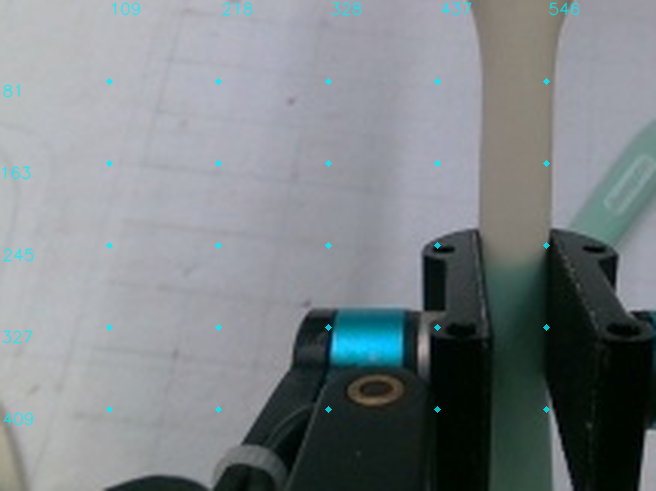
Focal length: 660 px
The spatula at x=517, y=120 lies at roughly ten centimetres from the camera.
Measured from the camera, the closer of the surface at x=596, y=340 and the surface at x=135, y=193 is the surface at x=596, y=340.
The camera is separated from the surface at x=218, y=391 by twenty centimetres.
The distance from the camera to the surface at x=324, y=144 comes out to twenty-two centimetres.
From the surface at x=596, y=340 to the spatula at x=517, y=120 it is four centimetres.
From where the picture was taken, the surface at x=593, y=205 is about twenty centimetres away.
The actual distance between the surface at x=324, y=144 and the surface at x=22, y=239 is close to ten centimetres.
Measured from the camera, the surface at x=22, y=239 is twenty-two centimetres away.
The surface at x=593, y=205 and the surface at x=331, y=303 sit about nine centimetres from each other.
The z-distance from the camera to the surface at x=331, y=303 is twenty centimetres.
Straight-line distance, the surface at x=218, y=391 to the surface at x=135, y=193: seven centimetres.
